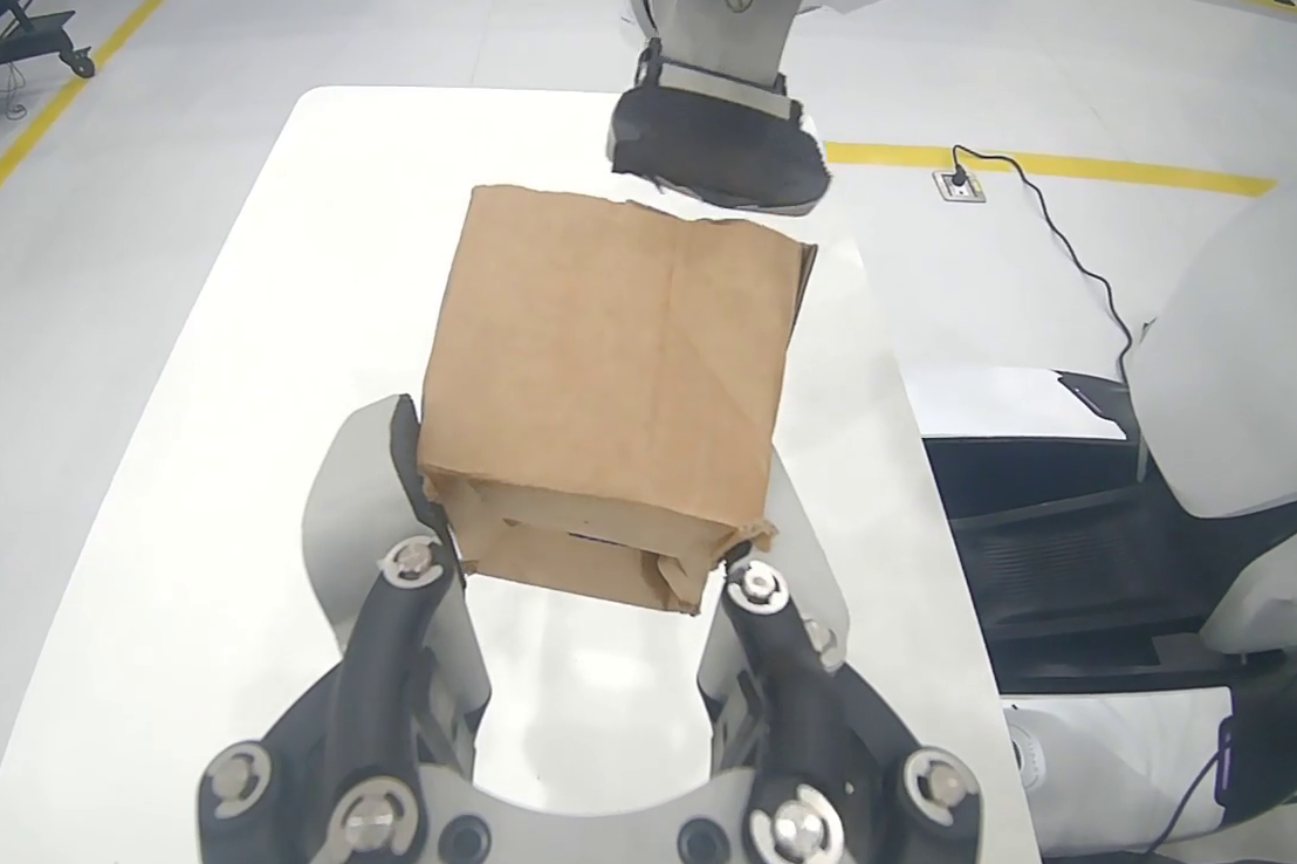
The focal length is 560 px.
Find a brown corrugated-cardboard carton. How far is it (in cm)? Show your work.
Pixel: (611, 375)
Edge pixels: (427, 364), (772, 429)
Size in the image = sqrt((772 - 427)^2 + (429 - 364)^2) = 351 px
True size: about 7.0 cm
Distance from the camera = focal length * true size / size in the image = 560 * 7.0 / 351 = 11.2 cm
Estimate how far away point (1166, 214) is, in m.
1.460
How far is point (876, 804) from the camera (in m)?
0.071
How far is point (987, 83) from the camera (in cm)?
176.9
